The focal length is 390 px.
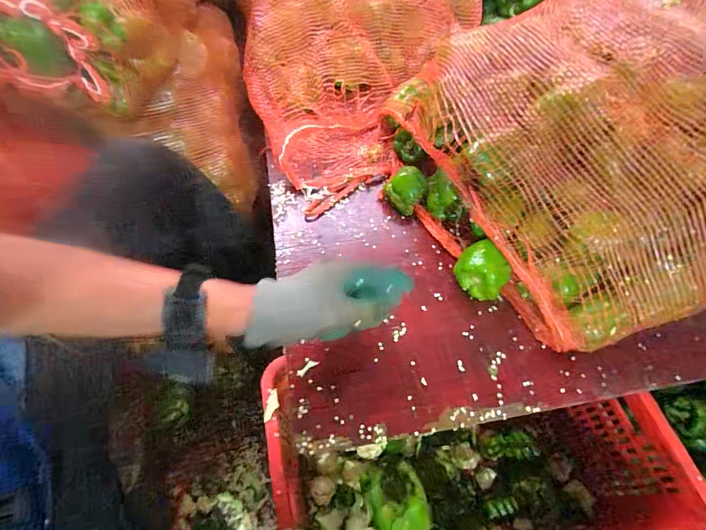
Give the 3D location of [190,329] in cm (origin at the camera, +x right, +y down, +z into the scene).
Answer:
(-14.7, 5.8, 34.9)

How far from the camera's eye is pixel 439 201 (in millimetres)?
552

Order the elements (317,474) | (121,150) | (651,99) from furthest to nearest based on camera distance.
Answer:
1. (317,474)
2. (121,150)
3. (651,99)

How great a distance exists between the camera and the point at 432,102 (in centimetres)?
56.3

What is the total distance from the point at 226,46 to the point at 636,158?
2.140 feet

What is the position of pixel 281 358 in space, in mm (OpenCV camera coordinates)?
(-102, 133, 549)

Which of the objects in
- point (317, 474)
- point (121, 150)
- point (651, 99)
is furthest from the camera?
point (317, 474)

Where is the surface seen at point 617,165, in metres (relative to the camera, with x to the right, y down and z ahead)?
(0.306, -0.115, 0.445)

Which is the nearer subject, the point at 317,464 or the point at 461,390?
the point at 461,390

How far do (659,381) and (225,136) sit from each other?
0.730m

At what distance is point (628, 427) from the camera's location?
0.590 m

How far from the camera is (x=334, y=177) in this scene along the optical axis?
2.025 feet

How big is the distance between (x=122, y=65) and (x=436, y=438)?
30.23 inches

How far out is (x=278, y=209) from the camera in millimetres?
584

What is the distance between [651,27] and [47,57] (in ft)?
2.428

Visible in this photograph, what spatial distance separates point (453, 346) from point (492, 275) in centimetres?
10.4

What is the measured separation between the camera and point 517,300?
1.701 feet

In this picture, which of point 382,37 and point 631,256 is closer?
point 631,256

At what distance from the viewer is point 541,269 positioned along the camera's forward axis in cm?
47.6

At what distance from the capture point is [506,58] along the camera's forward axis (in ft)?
1.715

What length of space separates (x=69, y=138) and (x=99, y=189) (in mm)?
80

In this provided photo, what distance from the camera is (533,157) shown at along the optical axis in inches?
18.76

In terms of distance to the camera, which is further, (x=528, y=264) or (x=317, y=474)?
(x=317, y=474)
